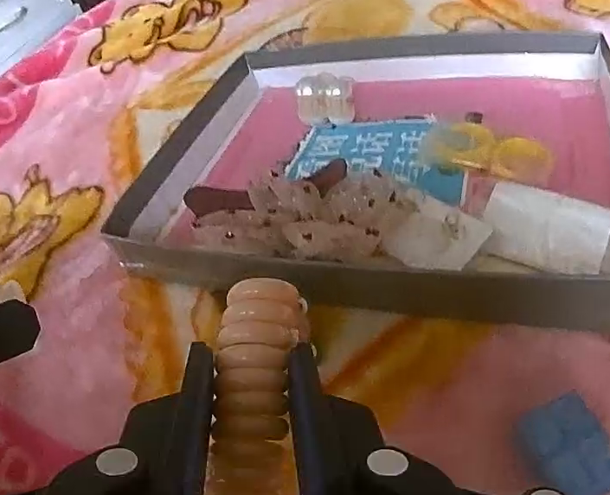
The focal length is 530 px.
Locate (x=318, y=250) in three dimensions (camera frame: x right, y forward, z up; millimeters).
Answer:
(7, 256, -2)

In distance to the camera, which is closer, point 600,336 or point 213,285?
point 600,336

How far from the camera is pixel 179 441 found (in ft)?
0.274

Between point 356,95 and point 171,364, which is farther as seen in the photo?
point 356,95

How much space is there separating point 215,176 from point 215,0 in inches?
14.92

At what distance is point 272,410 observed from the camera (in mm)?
112

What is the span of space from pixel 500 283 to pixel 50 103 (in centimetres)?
56.4

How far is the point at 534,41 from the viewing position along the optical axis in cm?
34.9

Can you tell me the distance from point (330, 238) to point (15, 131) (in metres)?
0.496

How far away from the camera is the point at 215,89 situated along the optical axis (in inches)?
16.53

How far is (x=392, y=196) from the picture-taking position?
273 mm

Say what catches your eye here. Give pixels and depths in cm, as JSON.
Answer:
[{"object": "slimmer ribbed hair clip", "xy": [251, 405], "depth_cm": 11.1}]

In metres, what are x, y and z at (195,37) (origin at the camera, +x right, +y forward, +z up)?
(-0.128, 0.594, 0.253)

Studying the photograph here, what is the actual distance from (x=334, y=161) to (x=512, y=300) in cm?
14.6

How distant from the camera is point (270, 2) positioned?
61.8 centimetres

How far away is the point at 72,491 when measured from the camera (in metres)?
0.065

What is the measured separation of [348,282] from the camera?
0.835 feet

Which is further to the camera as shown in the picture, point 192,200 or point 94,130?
point 94,130
